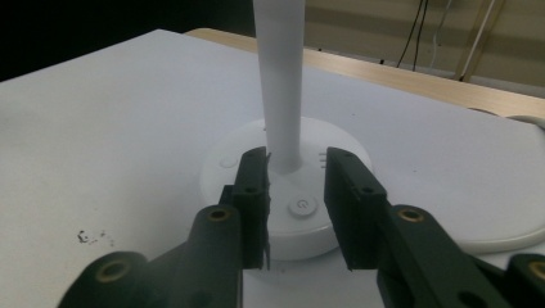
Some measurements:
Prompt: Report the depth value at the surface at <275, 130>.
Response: 0.159 m.

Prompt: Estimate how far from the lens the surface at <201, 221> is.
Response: 0.069 m.

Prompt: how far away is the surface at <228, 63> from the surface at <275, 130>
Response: 0.267 m.

